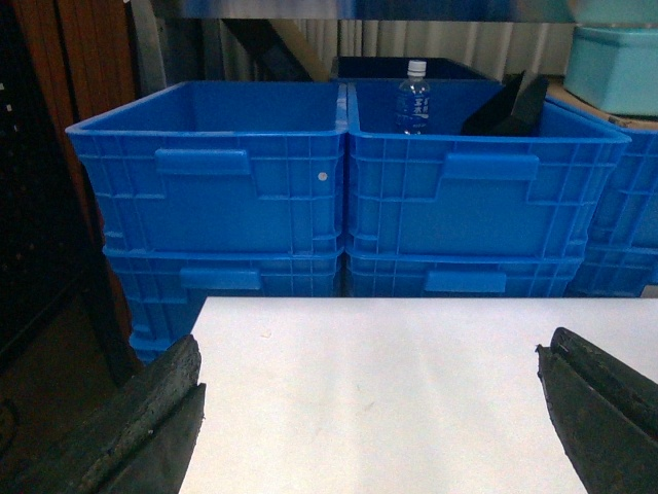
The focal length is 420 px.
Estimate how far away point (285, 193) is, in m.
0.49
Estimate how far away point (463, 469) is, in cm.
34.0
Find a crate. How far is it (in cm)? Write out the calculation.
Position in the image: (199, 167)
Edges: (85, 164), (343, 169)
Apparent span = sqrt((343 - 85)^2 + (169 - 164)^2) = 258 px
Actual span: about 29.5 cm
Distance from the camera = focal length * actual span / apparent span = 420 * 29.5 / 258 = 48.0 cm
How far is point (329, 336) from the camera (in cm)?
48.5
